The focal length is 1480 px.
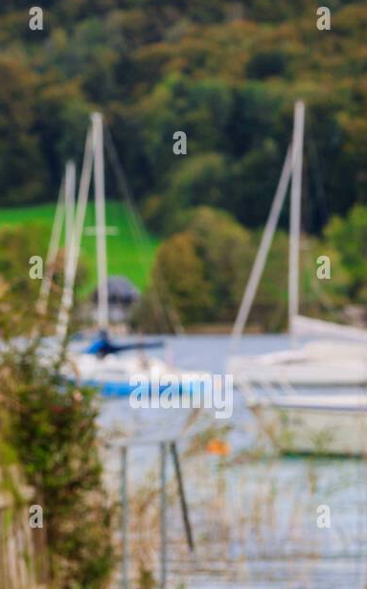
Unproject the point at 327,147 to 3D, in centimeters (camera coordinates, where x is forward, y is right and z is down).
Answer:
(4878, 466, -472)

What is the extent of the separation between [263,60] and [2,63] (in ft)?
32.1

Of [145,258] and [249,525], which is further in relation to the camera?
[145,258]

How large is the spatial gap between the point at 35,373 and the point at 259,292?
3210cm

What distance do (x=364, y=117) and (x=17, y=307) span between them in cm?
3857

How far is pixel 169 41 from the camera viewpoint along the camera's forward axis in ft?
169

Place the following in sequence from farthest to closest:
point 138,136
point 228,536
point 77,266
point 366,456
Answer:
point 138,136, point 77,266, point 228,536, point 366,456

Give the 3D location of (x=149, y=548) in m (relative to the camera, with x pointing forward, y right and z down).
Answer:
(11.39, -0.26, 1.96)

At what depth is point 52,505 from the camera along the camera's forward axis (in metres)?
10.1

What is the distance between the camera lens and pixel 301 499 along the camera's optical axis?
14.7 m

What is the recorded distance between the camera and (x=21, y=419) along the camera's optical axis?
9.93 metres

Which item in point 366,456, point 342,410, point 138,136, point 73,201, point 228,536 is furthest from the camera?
point 138,136

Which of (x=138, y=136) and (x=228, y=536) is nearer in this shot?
(x=228, y=536)

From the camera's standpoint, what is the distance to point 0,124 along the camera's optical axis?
44679 mm

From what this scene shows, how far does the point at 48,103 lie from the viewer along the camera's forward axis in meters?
45.1

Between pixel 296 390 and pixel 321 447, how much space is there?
19779 mm

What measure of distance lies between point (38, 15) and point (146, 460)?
548 centimetres

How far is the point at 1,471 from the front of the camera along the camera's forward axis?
946 cm

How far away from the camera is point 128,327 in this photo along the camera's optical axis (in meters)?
41.8

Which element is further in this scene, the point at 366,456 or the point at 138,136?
the point at 138,136

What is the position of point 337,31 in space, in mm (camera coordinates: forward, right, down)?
(51222, 5209, -8853)

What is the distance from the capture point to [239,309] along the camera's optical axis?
4175 cm

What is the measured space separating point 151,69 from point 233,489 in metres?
38.2
